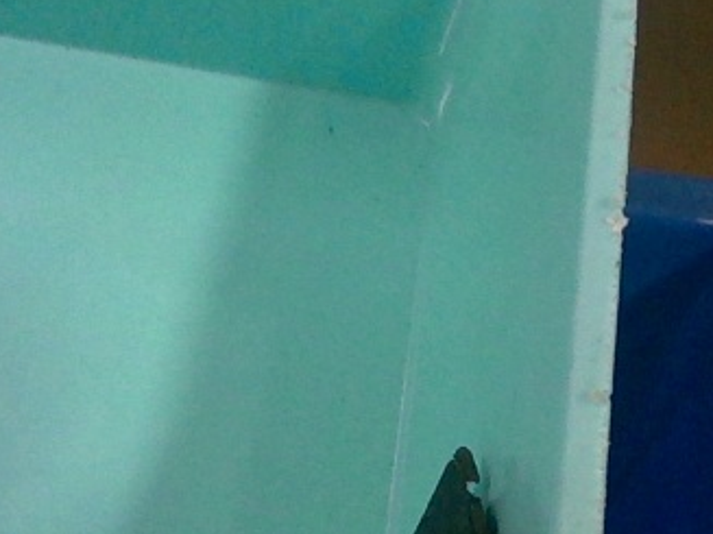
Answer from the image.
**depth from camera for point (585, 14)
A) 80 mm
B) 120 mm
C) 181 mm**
A

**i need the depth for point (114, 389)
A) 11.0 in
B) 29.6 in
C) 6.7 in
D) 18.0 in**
C

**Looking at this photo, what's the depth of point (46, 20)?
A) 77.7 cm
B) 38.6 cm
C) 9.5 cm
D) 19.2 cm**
D

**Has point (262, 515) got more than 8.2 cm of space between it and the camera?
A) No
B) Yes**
B

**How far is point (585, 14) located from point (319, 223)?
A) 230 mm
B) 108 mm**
B

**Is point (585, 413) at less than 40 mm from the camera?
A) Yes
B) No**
B

